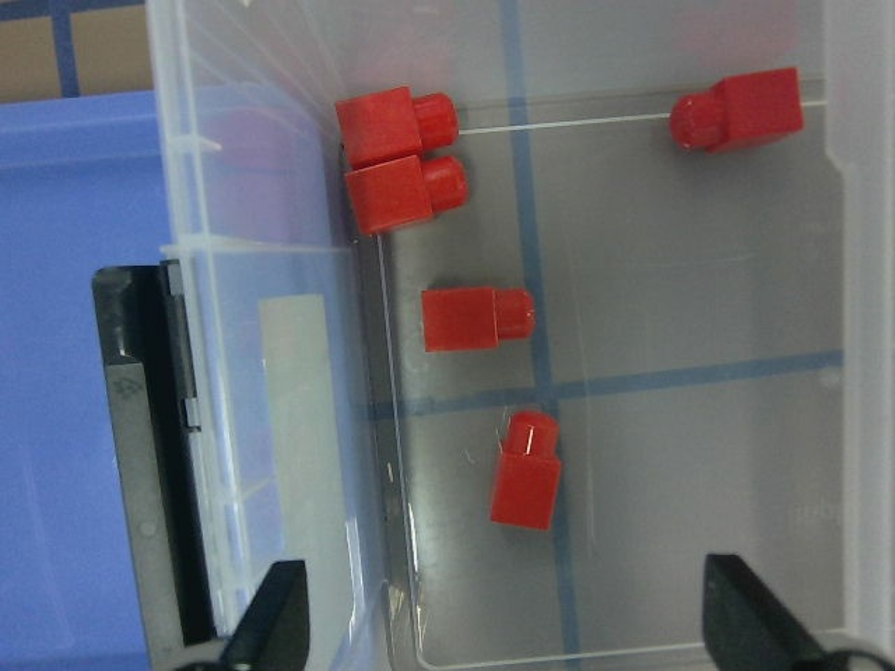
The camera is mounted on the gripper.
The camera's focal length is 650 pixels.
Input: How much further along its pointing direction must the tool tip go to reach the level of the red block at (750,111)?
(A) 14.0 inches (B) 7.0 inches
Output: B
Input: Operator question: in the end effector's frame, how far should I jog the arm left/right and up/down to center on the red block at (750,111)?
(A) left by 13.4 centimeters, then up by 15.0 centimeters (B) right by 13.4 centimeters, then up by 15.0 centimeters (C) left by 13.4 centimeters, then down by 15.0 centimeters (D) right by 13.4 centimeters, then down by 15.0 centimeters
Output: B
